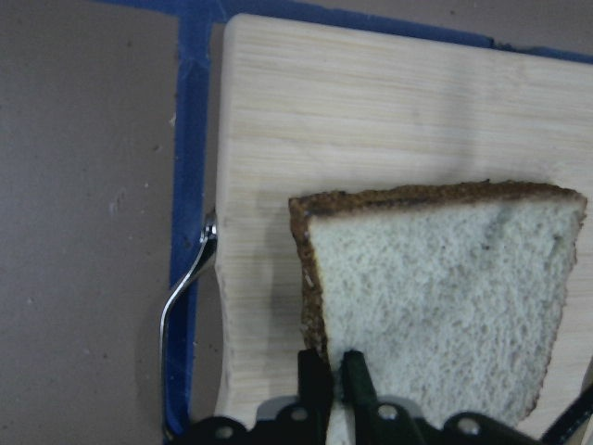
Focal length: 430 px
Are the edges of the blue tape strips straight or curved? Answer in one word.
Straight

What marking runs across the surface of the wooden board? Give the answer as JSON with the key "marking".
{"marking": "wood grain lines"}

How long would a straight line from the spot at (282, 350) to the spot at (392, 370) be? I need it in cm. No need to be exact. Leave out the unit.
4

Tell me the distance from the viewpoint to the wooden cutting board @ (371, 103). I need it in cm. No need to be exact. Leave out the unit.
14

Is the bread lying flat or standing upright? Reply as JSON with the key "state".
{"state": "lying flat"}

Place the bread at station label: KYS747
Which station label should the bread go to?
Station KYS747

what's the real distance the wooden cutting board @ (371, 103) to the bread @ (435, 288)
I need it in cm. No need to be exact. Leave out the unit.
7

